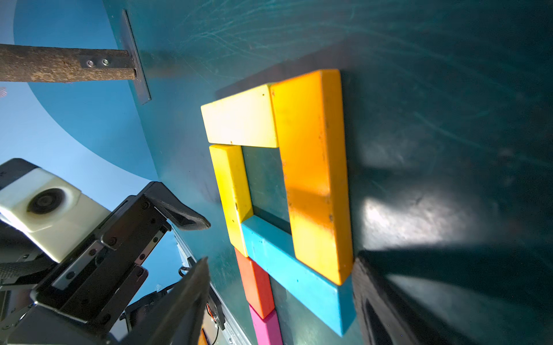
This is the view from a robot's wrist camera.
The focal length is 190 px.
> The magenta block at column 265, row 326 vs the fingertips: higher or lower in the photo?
Lower
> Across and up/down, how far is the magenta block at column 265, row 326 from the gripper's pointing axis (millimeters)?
Left: 10 mm, then down: 114 mm
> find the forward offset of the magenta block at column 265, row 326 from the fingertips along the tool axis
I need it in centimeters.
3.4 cm
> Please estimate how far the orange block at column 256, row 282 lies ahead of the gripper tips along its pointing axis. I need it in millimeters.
45 mm
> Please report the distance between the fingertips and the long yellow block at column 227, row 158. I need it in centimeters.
8.0 cm
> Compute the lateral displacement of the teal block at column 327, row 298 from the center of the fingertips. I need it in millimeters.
Right: 24 mm
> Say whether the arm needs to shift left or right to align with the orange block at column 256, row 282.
Left
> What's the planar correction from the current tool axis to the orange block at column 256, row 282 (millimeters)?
Left: 18 mm, then down: 70 mm
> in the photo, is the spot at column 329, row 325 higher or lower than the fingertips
Lower
